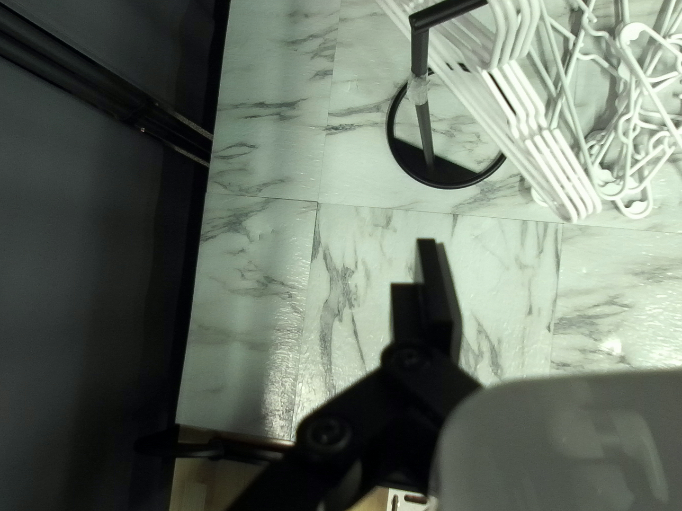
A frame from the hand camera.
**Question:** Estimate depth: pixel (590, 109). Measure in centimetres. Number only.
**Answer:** 61.8

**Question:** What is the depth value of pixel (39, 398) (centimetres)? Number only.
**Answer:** 60.8

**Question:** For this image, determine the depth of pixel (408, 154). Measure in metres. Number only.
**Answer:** 0.659

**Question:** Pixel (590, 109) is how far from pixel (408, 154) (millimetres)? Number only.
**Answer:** 227

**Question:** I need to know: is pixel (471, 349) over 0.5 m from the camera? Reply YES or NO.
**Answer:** YES

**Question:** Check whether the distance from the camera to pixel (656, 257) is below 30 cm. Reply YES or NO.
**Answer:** NO

